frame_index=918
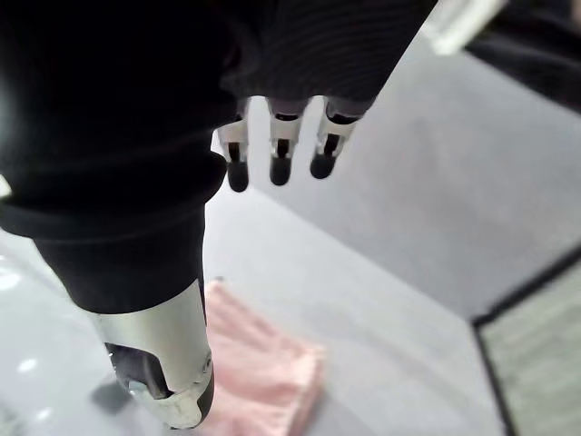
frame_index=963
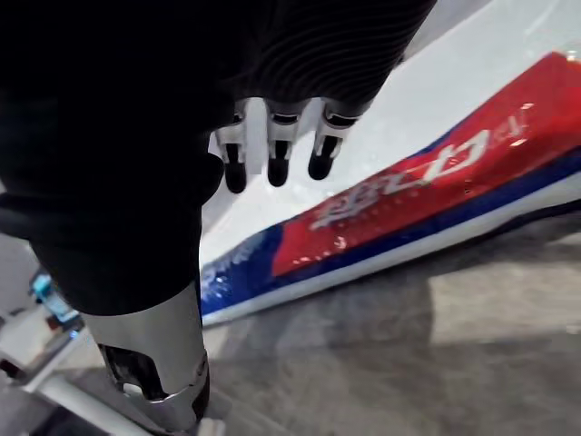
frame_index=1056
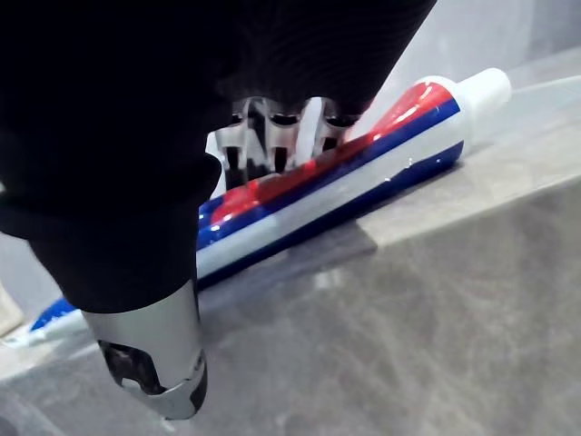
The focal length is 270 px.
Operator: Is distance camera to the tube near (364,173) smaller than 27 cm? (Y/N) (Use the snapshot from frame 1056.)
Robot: Y.
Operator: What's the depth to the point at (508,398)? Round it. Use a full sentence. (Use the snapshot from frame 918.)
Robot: Relative to the camera, the point at (508,398) sits at a depth of 80 cm.
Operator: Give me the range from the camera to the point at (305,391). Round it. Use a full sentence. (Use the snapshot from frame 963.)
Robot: Relative to the camera, the point at (305,391) sits at a depth of 12 cm.
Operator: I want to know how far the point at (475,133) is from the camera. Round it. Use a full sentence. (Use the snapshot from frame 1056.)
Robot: Measured from the camera, the point at (475,133) is 12 cm away.
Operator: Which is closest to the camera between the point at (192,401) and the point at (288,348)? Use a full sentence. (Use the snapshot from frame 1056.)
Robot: In the depth comparison of the point at (192,401) and the point at (288,348), the closer one is the point at (192,401).
